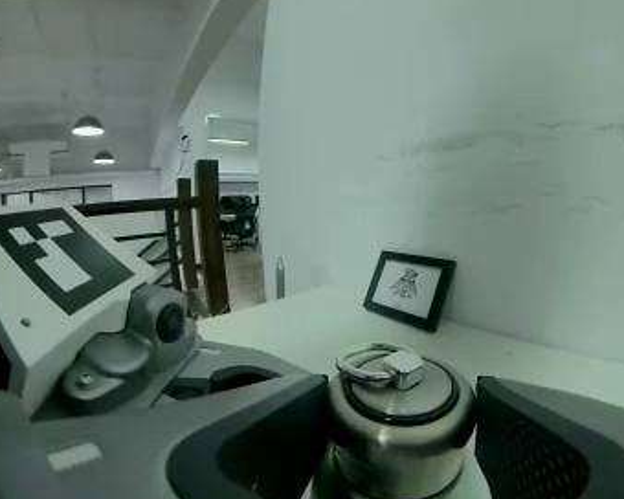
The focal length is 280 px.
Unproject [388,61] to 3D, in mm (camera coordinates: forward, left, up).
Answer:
(434, -119, 344)

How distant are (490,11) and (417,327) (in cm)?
48.6

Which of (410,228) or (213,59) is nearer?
(410,228)

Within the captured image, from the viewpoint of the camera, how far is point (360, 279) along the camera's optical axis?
56.8 centimetres

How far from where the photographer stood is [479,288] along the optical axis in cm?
34.6

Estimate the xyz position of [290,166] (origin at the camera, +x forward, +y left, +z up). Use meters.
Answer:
(0.757, 0.062, 0.225)

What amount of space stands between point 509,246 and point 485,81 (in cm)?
23.6

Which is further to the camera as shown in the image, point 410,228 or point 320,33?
point 320,33

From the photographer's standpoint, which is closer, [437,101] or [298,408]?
[298,408]

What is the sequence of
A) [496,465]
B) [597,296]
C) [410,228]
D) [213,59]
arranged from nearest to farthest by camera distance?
1. [496,465]
2. [597,296]
3. [410,228]
4. [213,59]

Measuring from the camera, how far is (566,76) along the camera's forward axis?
0.202m

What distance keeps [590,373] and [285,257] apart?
76.5cm

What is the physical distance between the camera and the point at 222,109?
3840 mm

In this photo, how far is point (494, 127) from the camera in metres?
0.294

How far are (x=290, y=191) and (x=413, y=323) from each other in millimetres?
512

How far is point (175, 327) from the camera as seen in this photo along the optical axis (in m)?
0.129

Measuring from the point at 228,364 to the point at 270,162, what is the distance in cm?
79.4

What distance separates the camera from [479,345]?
0.310 meters

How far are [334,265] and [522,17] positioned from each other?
0.578 meters

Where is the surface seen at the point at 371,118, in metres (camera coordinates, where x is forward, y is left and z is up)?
(0.485, -0.102, 0.248)

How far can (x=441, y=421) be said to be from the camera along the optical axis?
0.069 meters

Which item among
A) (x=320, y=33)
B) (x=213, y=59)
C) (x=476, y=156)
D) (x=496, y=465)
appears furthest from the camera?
(x=213, y=59)

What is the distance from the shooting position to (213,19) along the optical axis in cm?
143.4
